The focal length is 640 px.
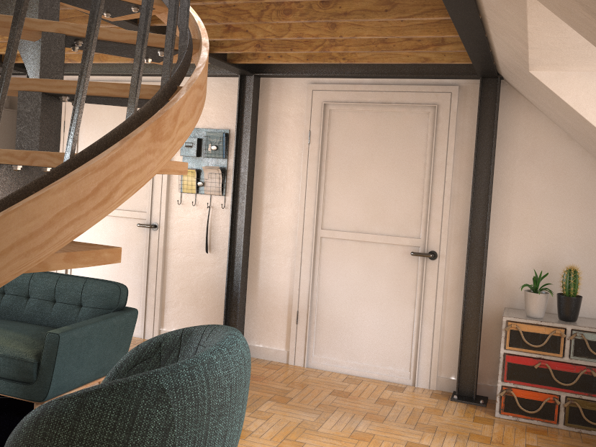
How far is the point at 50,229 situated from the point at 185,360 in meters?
0.82

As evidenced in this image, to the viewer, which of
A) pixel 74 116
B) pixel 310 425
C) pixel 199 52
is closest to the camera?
pixel 74 116

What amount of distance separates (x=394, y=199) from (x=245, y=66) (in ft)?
5.27

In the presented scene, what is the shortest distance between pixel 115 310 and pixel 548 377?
2.89 meters

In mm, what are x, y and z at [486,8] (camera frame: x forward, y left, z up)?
(2784, -833, 950)

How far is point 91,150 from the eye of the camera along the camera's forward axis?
154 centimetres

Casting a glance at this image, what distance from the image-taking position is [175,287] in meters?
5.67

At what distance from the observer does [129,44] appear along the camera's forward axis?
2.27 m

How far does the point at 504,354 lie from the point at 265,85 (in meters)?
2.82

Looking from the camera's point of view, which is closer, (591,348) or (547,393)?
(591,348)

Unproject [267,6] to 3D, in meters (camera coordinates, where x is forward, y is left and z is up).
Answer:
(3.44, 0.17, 1.18)

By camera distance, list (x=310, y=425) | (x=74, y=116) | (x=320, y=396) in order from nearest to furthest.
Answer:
(x=74, y=116) → (x=310, y=425) → (x=320, y=396)

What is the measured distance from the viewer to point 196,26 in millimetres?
2381

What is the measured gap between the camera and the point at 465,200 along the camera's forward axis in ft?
15.6

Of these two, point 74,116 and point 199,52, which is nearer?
point 74,116

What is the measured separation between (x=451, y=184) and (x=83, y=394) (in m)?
3.45

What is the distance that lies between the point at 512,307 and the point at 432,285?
59cm

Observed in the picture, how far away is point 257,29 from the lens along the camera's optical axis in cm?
388

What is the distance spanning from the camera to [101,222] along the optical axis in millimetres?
5899

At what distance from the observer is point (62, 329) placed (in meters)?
3.67

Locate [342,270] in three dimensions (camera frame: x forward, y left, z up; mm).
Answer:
(5115, -359, -373)

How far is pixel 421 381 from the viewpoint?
194 inches

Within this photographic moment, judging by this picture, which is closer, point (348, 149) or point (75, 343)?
point (75, 343)
